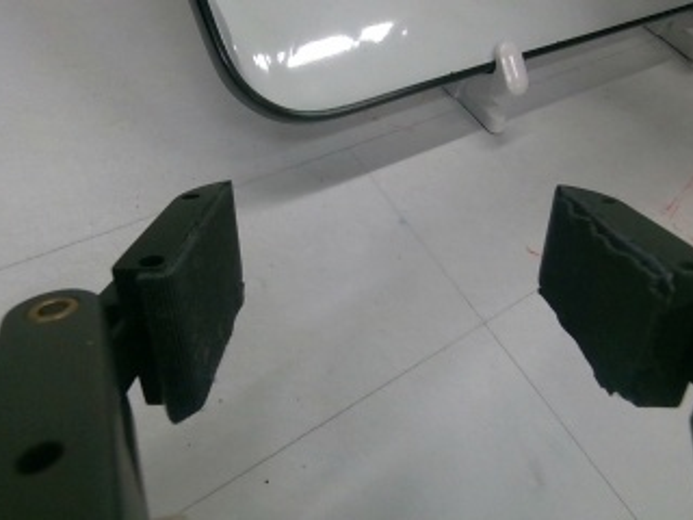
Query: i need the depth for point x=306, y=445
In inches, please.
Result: About 5.4in.
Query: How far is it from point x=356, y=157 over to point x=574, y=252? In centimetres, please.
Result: About 12.0cm.
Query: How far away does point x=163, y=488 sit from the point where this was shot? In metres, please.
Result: About 0.126m.
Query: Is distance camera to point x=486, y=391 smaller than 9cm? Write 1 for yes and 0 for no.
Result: 0
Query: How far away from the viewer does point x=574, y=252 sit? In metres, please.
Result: About 0.096m.
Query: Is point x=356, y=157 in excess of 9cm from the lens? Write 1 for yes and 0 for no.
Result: 1
